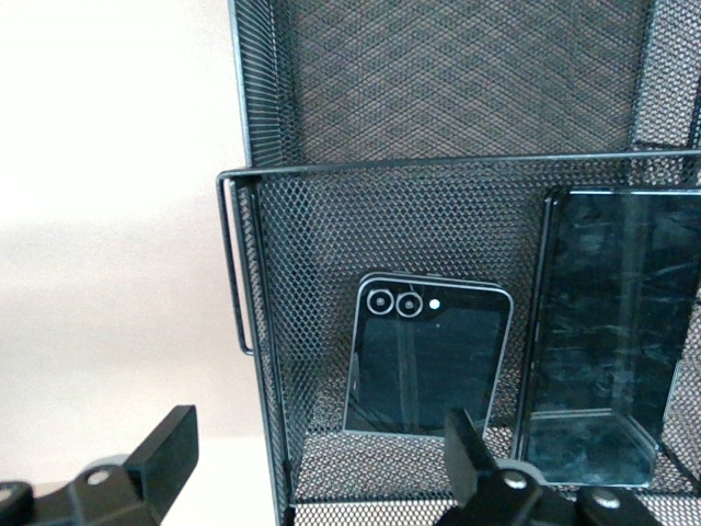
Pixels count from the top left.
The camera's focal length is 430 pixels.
range to the small black phone at (429, 333): 21 centimetres
grip width for the small black phone at (429, 333): 7 centimetres
